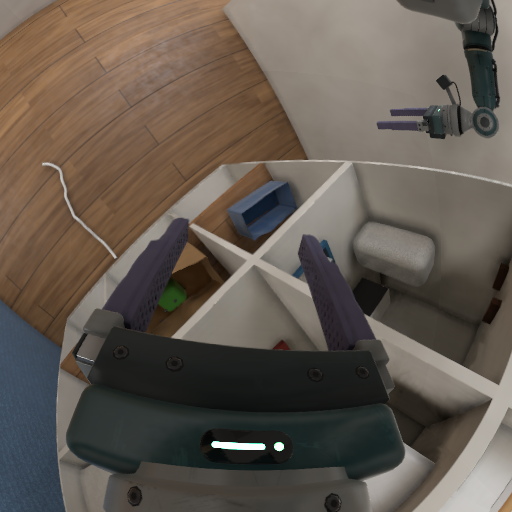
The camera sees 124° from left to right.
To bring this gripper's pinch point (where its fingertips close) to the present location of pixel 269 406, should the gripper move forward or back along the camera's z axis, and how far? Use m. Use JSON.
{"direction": "back", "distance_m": 0.120}

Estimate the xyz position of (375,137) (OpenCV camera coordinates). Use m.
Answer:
(0.712, -0.706, 1.158)

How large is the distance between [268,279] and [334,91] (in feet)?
4.06

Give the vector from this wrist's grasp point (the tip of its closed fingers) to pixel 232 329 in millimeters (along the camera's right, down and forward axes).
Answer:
(-52, 201, 412)

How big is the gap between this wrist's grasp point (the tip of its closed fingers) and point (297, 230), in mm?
455

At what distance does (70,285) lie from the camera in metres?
1.07

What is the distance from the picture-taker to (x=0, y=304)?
30.19 inches

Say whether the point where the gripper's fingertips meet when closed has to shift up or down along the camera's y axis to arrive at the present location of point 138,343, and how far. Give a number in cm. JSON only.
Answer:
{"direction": "down", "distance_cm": 3.8}

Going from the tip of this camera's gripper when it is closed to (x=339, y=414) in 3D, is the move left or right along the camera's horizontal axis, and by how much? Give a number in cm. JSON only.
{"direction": "right", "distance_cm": 2.8}

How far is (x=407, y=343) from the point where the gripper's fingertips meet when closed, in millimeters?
274

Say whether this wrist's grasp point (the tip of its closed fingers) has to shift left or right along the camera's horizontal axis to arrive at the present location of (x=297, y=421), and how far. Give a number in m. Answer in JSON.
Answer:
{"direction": "right", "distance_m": 0.017}

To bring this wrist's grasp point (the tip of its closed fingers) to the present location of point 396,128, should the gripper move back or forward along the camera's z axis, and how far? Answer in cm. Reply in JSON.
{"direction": "forward", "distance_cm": 21.2}

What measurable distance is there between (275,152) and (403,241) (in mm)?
1239

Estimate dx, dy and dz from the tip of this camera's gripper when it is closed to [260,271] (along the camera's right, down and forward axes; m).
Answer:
(0.019, 0.051, 0.392)

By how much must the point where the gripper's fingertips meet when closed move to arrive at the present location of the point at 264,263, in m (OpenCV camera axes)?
(0.027, 0.031, 0.370)

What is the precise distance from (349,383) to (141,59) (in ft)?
5.17

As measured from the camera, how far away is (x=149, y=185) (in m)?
1.20

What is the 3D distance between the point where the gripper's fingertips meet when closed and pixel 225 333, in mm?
460

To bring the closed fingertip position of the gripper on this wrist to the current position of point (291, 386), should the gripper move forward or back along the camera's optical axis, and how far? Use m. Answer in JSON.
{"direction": "back", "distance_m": 0.115}

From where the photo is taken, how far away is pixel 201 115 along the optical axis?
1.22 metres
